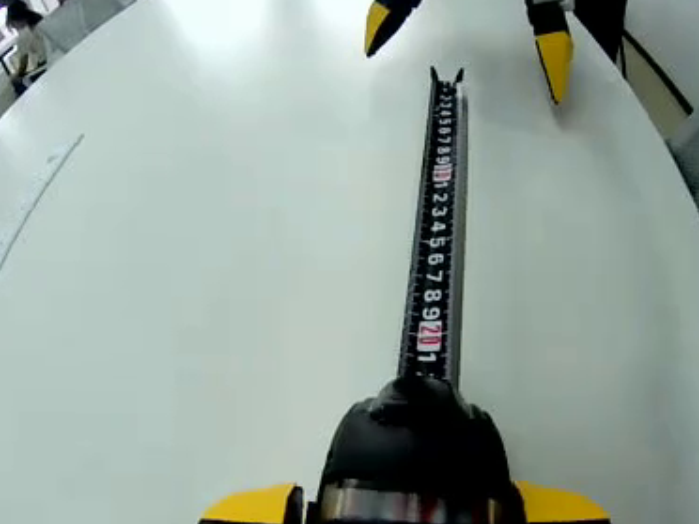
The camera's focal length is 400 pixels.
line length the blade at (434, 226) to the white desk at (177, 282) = 14.5 centimeters
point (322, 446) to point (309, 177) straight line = 15.9 centimeters
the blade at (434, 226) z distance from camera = 19.9 centimeters
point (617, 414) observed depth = 13.3 centimeters
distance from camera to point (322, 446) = 14.9 centimeters
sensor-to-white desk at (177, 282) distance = 21.3 centimeters
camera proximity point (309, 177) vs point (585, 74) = point (309, 177)
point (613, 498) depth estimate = 11.3 centimeters
